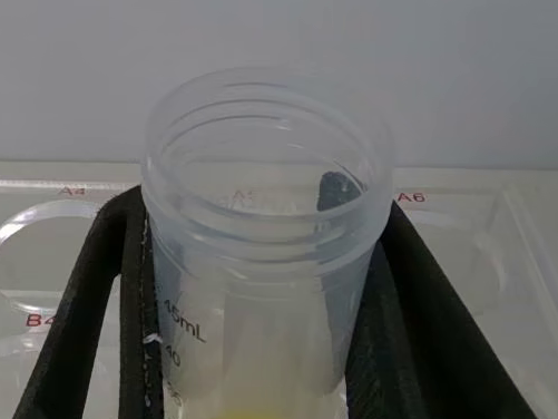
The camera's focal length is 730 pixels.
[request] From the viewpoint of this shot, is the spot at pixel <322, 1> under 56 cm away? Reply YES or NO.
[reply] YES
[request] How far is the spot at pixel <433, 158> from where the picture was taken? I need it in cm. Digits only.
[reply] 28.7
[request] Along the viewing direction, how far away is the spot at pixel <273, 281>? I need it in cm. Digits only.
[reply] 9.6
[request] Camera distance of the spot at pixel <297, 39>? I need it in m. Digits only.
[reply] 0.248
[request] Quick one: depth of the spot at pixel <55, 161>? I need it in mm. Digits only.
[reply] 272
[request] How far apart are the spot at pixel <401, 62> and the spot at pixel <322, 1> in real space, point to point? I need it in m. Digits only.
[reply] 0.037
